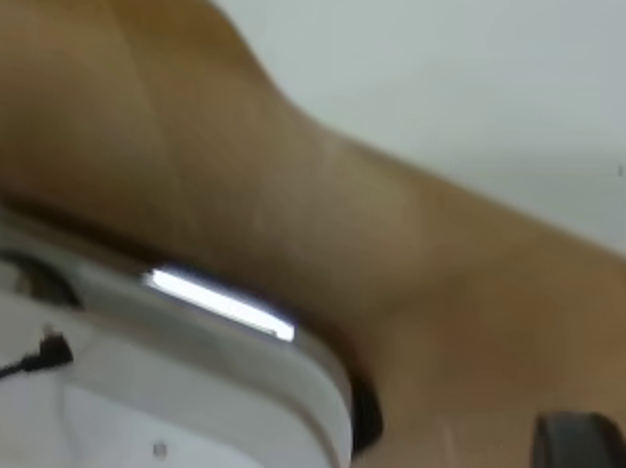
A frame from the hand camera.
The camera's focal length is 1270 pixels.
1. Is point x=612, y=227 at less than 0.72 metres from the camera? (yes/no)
Yes.
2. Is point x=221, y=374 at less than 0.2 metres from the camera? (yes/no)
No.
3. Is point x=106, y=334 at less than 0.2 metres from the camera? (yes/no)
No.
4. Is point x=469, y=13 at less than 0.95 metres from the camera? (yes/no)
Yes.
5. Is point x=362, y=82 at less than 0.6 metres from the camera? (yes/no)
Yes.
